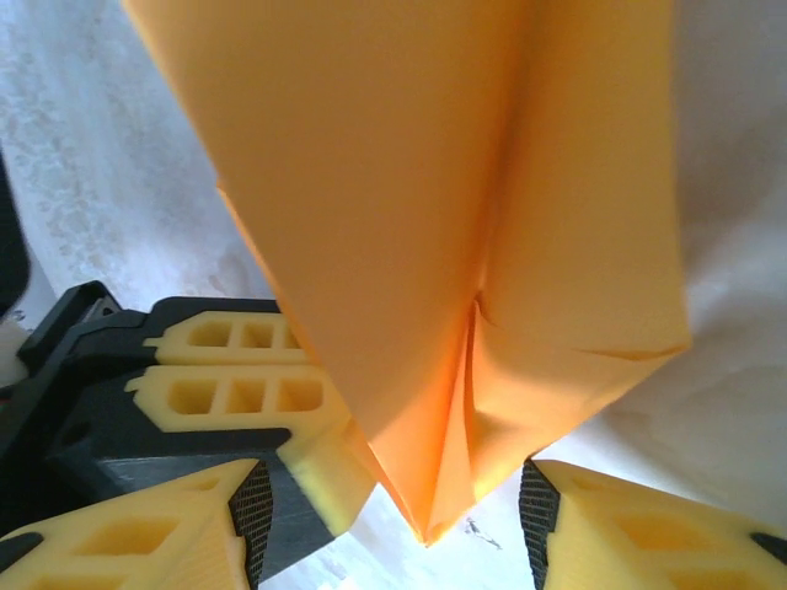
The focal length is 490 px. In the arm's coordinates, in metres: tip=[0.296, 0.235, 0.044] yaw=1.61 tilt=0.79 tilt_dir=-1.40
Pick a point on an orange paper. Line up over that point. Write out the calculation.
Orange paper: pixel (476, 283)
Going straight down, the gripper lands at: (467, 423)
Offset right in the image ≈ -0.005 m
Offset up in the image ≈ 0.031 m
Image right, in the arm's axes = (cos(yaw), sin(yaw)) = (cos(1.61), sin(1.61)) = (-0.039, 0.999)
Image up, in the arm's axes = (-sin(yaw), cos(yaw)) = (-0.999, -0.039)
Move = offset right × image right + offset up × image up = -0.005 × (-0.039, 0.999) + 0.031 × (-0.999, -0.039) = (-0.031, -0.006) m
Target = tip + move = (0.296, 0.235) + (-0.031, -0.006) = (0.265, 0.229) m
Length of the move = √((-0.031)² + (-0.006)²) = 0.032 m
Lined up already (within 0.02 m)? 0.032 ≥ 0.02, so no
